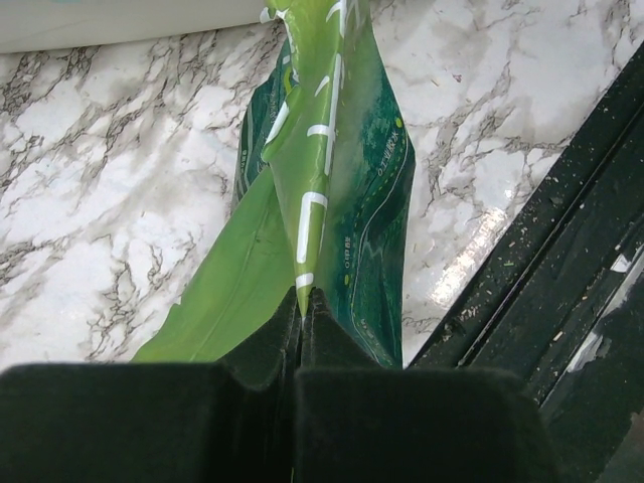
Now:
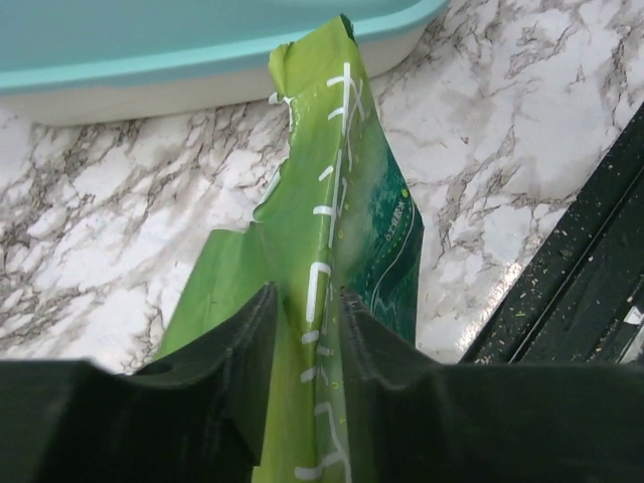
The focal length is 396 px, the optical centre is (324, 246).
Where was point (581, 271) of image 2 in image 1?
[571, 219]
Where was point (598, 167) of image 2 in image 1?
[594, 110]
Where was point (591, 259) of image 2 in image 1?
[582, 206]
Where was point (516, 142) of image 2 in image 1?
[512, 81]
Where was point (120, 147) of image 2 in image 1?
[69, 80]
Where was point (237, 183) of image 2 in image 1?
[209, 124]
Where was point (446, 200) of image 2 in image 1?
[436, 144]
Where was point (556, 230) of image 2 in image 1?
[548, 177]
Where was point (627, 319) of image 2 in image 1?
[614, 267]
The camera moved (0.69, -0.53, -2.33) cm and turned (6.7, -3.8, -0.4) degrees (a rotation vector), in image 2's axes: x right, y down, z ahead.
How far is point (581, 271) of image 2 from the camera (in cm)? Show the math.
Same point in image 1: (571, 219)
Lens distortion: small
Corrected for the turn = (571, 219) rotated by (-6.7, 3.8, 0.4) degrees = (609, 267)
Parallax in x = 609 − 581 = 28 px
Pixels from centre = 609 − 324 = 285 px
Depth = (focal length × move right − pixels from centre × move ahead) ÷ parallax = (396 × 0.69 − 285 × (-2.33)) ÷ 28 = (273.24 − (-664.05)) ÷ 28 = 937.29 ÷ 28 = 33.5 cm
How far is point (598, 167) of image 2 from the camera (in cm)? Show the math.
Same point in image 1: (594, 110)
Lens distortion: small
Corrected for the turn = (594, 110) rotated by (-6.7, 3.8, 0.4) degrees = (625, 157)
Parallax in x = 625 − 598 = 27 px
Pixels from centre = 625 − 324 = 301 px
Depth = (focal length × move right − pixels from centre × move ahead) ÷ parallax = (396 × 0.69 − 301 × (-2.33)) ÷ 27 = (273.24 − (-701.33)) ÷ 27 = 974.57 ÷ 27 = 36.1 cm
